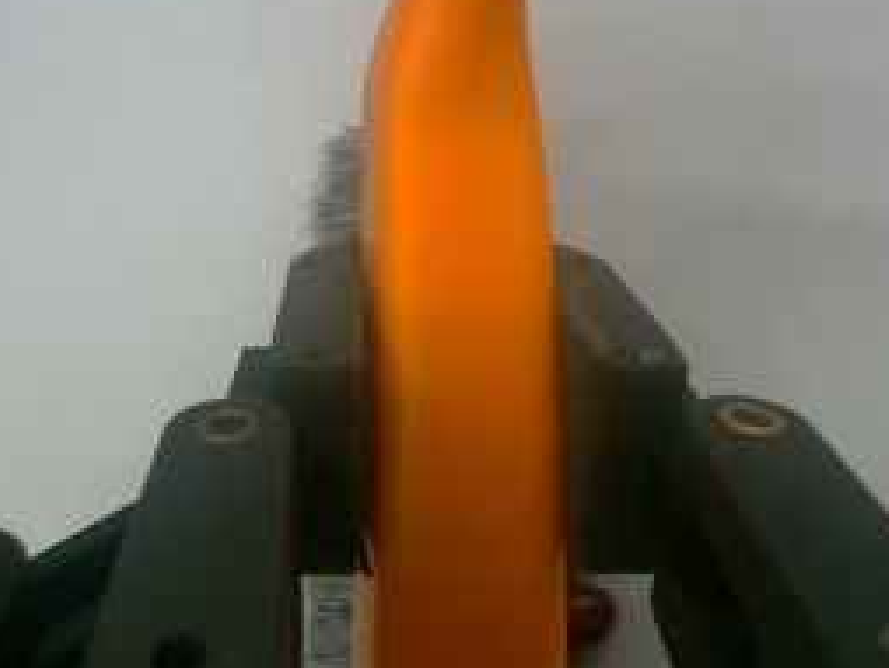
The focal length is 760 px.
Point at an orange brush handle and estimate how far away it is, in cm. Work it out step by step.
Location: (456, 659)
Edge pixels: (372, 313), (550, 316)
Apparent size = √((550 - 372)² + (316 - 313)²) = 178 px
Real size ≈ 2.1 cm
Distance = focal length × real size / apparent size = 760 × 2.1 / 178 = 9.0 cm
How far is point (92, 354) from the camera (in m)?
0.18
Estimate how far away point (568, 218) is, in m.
0.15
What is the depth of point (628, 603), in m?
0.13
